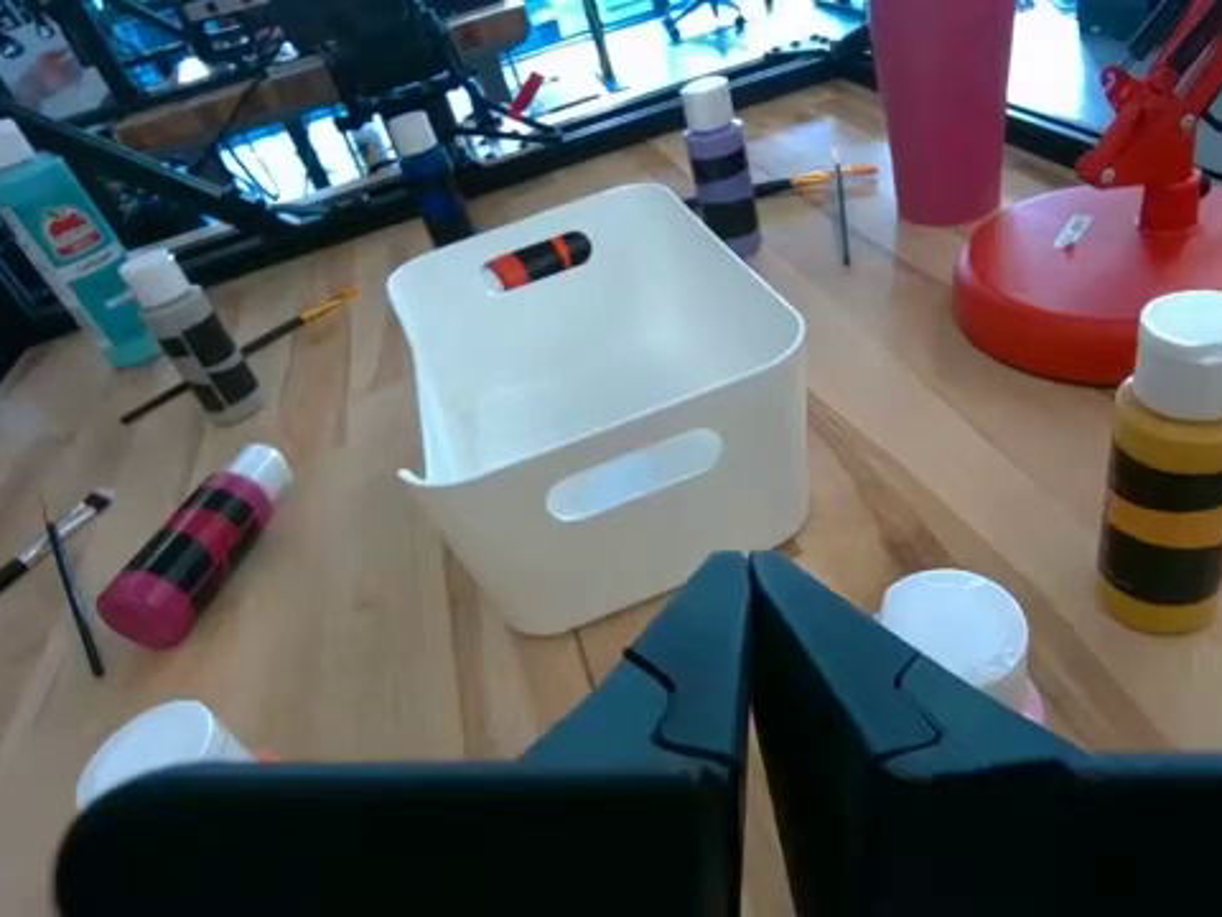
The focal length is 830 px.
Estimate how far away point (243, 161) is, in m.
1.666
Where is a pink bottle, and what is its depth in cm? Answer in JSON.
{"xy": [938, 36], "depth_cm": 41.7}
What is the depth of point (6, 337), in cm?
65.4
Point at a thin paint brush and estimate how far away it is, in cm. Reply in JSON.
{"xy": [95, 500], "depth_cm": 43.8}
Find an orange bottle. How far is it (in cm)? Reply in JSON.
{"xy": [1187, 396], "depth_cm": 19.6}
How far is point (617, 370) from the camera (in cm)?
42.6
